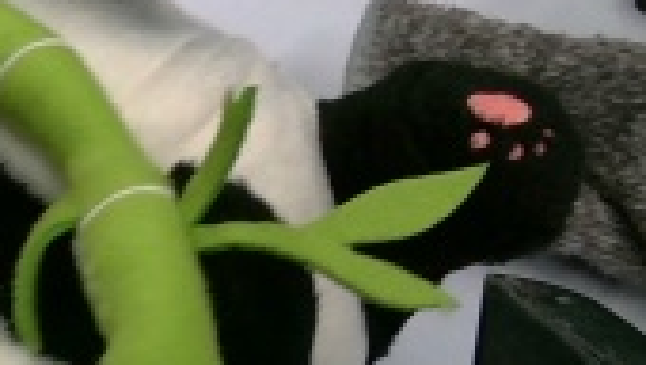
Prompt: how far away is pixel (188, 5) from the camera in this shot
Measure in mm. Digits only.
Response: 350

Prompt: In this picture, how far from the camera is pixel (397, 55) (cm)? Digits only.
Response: 28.9

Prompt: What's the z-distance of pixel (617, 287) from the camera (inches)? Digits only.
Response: 12.4

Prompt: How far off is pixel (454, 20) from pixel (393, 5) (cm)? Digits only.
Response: 2.1

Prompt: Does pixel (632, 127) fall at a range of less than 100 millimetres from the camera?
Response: No

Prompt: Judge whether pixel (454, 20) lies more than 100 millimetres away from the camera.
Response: Yes

